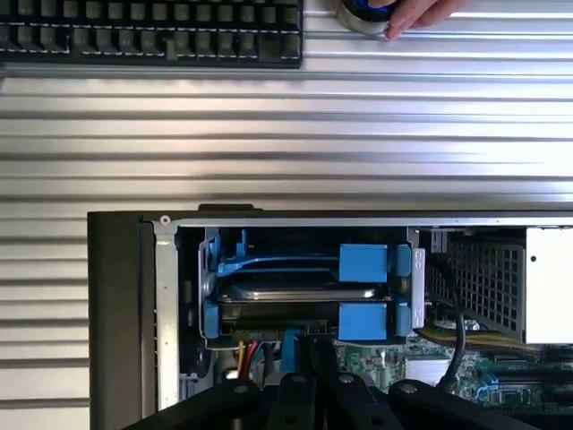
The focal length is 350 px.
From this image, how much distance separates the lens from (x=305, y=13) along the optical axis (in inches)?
13.47

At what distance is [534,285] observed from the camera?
0.18 metres

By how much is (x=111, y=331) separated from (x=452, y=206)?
1.042 feet

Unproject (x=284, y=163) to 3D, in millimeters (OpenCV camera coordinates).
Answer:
(-2, -54, 345)

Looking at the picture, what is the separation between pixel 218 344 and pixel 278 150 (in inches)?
8.22

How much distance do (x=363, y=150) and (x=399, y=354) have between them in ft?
0.65

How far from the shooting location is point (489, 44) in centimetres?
35.0

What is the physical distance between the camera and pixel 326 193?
347mm

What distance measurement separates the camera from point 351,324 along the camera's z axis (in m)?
0.19

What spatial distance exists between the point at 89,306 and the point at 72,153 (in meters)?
0.22

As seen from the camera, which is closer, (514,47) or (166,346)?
(166,346)

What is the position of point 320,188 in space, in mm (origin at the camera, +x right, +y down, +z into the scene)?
(34, -30, 347)

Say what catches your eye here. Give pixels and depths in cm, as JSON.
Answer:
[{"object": "disk", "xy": [299, 291], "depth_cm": 19.8}, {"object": "keyboard", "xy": [152, 32], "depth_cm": 30.4}]

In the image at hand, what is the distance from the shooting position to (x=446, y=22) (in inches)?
13.71

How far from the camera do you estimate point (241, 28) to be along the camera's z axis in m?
0.31

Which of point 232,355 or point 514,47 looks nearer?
point 232,355

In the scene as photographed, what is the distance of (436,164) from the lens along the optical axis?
35.0 cm

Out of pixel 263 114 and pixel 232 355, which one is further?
pixel 263 114
